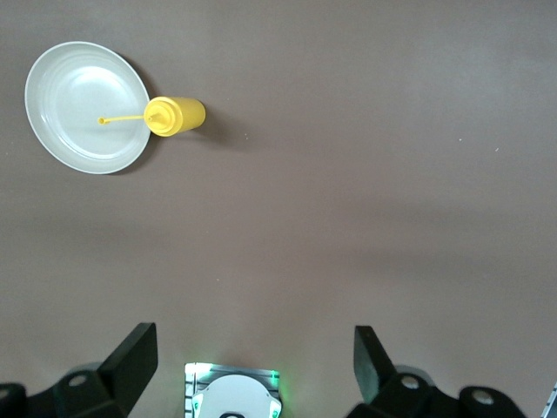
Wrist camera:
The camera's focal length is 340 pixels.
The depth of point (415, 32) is 0.504 m.
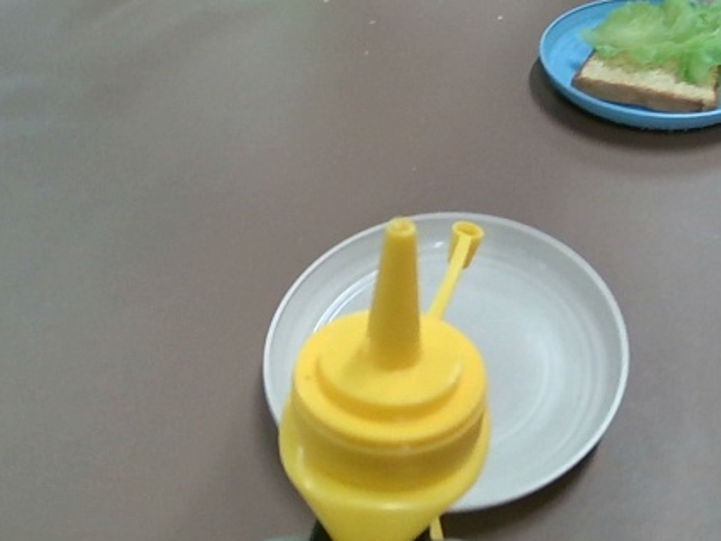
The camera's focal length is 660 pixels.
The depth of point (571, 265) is 0.384 m.
